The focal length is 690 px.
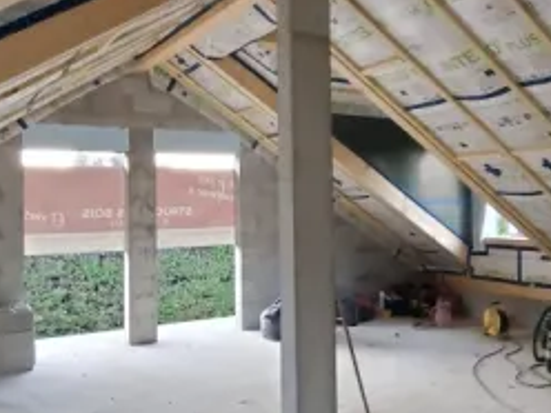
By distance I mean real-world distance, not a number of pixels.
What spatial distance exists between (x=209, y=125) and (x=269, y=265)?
1.68m

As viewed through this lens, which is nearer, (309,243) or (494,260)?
(309,243)

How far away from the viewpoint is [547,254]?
235 inches

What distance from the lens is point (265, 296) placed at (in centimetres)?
767

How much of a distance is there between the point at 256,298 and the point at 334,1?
423 centimetres

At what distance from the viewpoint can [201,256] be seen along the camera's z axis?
10130 millimetres

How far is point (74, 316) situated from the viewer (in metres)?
9.43

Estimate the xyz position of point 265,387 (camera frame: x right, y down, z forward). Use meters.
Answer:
(-0.06, 1.38, 5.30)

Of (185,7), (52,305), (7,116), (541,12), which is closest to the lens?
(541,12)

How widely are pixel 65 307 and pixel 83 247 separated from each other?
3.52 feet

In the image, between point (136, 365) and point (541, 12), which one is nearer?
point (541, 12)

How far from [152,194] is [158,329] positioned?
145 cm

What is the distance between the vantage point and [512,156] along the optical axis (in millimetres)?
4662

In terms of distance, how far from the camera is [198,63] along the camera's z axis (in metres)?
5.87

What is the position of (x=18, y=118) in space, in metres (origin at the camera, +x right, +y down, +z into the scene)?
(-2.01, -0.70, 5.54)

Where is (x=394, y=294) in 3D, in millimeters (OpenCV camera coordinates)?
(1427, 1037, 8139)

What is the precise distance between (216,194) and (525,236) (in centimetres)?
473

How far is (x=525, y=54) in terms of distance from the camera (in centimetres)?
357

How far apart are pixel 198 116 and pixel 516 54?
4234 millimetres

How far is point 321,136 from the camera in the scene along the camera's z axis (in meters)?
3.70

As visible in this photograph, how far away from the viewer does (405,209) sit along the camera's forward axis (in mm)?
6969

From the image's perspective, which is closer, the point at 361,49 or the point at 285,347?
the point at 285,347

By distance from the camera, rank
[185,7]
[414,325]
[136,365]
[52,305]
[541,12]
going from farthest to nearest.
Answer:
[52,305]
[414,325]
[136,365]
[185,7]
[541,12]
